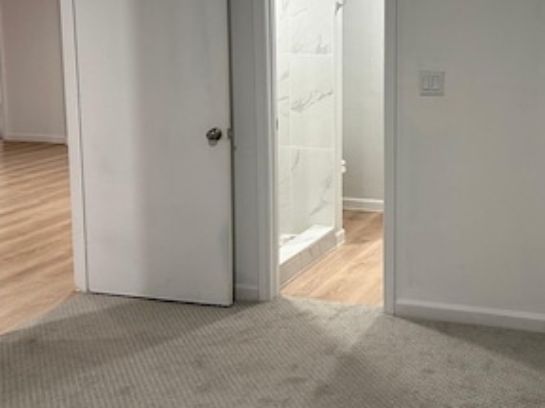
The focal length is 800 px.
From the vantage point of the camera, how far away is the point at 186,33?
3929 mm

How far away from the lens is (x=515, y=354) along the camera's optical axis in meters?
3.42

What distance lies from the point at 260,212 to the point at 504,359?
1.44 metres

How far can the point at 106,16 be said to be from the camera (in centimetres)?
407

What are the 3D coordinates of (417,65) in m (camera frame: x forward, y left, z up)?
(3.59, -0.66, 0.64)

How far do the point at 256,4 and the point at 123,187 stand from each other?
3.85 ft

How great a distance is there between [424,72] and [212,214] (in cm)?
129

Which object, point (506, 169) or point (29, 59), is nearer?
point (506, 169)

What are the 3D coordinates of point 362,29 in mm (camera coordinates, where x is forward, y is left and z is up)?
(5846, -666, 1305)

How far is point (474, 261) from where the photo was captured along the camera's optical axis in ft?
12.1

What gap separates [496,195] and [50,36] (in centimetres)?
685

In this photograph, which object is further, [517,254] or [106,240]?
[106,240]

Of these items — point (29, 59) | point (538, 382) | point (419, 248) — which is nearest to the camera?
point (538, 382)

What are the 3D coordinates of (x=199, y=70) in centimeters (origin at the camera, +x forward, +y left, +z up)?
(395, 35, 65)

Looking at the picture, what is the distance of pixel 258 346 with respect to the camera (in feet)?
12.1

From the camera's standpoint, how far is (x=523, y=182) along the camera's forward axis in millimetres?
3495

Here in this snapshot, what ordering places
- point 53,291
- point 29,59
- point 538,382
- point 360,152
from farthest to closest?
point 29,59, point 360,152, point 53,291, point 538,382

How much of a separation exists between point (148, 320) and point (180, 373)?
664 millimetres

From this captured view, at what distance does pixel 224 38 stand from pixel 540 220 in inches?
68.1

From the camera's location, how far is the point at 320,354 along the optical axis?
3548mm

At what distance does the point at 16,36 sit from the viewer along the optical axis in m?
9.38

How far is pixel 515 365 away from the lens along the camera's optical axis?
3310 mm
